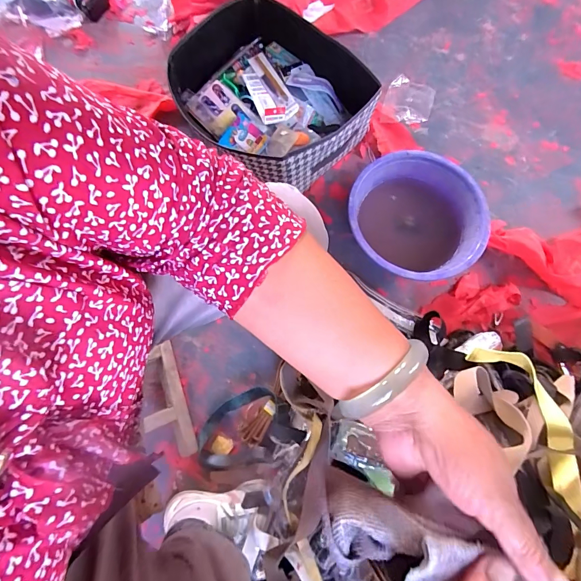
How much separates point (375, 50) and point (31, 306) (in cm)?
112.1

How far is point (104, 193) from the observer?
0.616ft

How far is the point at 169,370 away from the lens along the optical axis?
0.745 metres

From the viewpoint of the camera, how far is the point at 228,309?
0.274m

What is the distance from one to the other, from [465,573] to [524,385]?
57.4 centimetres

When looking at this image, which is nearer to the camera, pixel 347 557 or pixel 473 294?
pixel 347 557

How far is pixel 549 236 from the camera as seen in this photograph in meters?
0.839

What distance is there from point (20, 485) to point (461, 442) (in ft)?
0.811

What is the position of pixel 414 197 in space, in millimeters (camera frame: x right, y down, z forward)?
(288, -220, 799)

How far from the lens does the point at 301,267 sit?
0.252 m

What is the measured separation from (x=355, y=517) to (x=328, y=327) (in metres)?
0.122

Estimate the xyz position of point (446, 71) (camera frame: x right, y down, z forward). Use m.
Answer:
(0.451, -0.636, 0.944)

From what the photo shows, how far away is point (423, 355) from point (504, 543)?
108mm

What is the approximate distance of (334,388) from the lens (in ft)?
0.857

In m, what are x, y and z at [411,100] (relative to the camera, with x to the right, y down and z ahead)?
(0.331, -0.521, 0.902)

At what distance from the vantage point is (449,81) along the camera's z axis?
940 mm

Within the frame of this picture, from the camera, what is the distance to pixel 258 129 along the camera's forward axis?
80.8 cm

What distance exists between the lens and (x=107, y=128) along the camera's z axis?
18.4 cm

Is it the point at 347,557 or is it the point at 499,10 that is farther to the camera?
the point at 499,10

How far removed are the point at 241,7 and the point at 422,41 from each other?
0.541 meters

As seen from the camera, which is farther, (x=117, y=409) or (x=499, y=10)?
(x=499, y=10)

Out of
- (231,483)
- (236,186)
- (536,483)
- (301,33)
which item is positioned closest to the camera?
(236,186)

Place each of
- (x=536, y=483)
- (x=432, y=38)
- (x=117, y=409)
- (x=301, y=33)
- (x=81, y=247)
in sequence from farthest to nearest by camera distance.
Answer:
(x=432, y=38) > (x=301, y=33) > (x=536, y=483) > (x=117, y=409) > (x=81, y=247)
